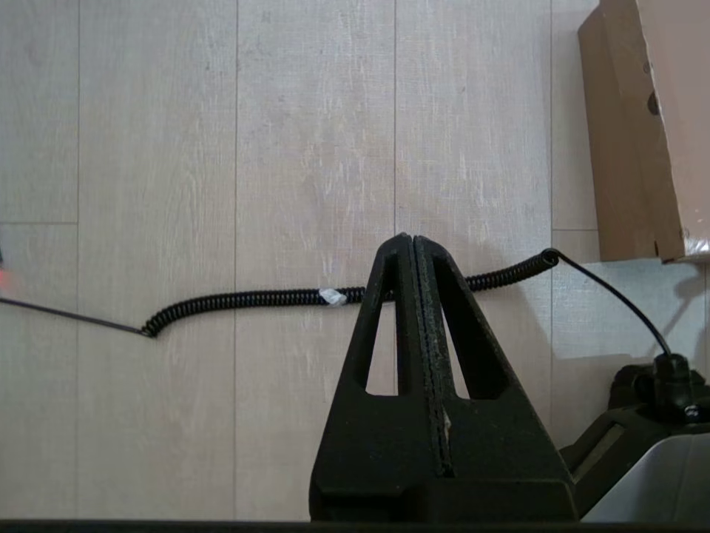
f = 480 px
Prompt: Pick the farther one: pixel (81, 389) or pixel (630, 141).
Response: Pixel (81, 389).

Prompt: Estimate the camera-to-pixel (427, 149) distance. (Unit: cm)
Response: 63.5 cm.

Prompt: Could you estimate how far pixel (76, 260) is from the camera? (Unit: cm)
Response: 63.1 cm.

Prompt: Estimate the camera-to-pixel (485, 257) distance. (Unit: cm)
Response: 63.1 cm.

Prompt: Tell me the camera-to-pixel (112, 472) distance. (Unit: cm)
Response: 62.4 cm.

